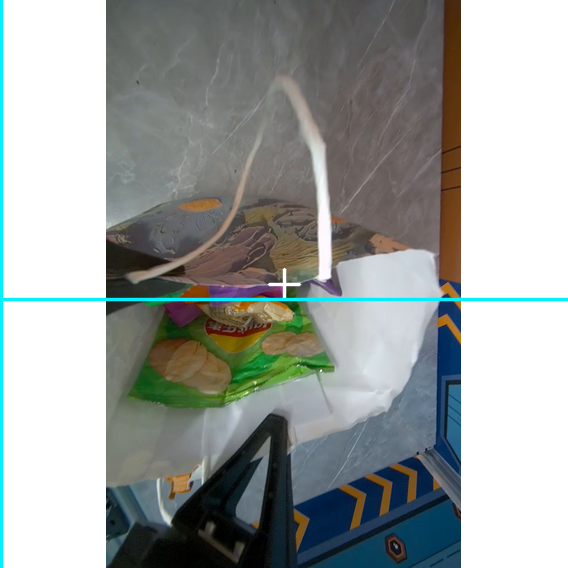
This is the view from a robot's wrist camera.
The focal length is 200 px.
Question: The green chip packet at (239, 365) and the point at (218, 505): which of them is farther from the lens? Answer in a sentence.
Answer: As for the green chip packet at (239, 365) and the point at (218, 505), the farther away is the green chip packet at (239, 365).

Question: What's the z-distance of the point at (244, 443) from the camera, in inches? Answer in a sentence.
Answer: The camera's distance to the point at (244, 443) comes out to 6.0 inches.

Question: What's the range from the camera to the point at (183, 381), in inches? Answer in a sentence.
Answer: As far as I can tell, the point at (183, 381) is 7.6 inches from the camera.

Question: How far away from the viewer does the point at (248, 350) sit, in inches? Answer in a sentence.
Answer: The depth of the point at (248, 350) is 8.7 inches.

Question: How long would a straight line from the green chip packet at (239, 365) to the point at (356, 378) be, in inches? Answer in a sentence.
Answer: In the real scene, the green chip packet at (239, 365) and the point at (356, 378) are separated by 4.3 inches, point to point.

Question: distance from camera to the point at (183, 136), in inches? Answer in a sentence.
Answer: Measured from the camera, the point at (183, 136) is 11.8 inches away.

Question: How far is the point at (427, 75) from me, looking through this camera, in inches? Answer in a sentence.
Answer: The point at (427, 75) sits 14.1 inches from the camera.

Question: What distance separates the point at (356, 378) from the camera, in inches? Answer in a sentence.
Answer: The picture puts the point at (356, 378) at a depth of 6.8 inches.

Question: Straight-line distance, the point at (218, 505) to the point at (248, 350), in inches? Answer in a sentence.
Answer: Between the point at (218, 505) and the point at (248, 350), the distance is 4.5 inches.

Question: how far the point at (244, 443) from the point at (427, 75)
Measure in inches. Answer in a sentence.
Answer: As the crow flies, the point at (244, 443) to the point at (427, 75) is 23.5 inches.

